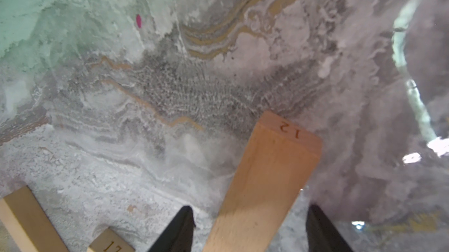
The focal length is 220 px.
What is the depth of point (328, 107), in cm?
8.3
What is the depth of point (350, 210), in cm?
9.0
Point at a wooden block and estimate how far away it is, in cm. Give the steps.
Location: (282, 150)
Endpoints: (230, 185), (287, 213)
Span in the image = sqrt((287 - 230)^2 + (213 - 185)^2) = 64 px
True span: about 2.4 cm
Distance = focal length * true span / span in the image = 220 * 2.4 / 64 = 8.2 cm
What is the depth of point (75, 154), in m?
0.140
